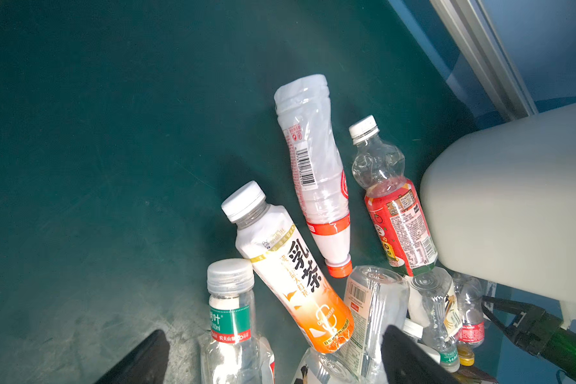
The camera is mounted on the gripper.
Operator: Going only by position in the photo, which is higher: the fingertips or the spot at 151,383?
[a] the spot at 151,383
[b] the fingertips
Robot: b
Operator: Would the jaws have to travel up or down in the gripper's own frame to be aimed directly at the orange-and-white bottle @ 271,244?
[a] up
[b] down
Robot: b
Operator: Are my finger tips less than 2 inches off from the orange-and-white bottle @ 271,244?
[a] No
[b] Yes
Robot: a
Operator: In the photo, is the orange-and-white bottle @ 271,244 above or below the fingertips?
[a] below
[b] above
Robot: b
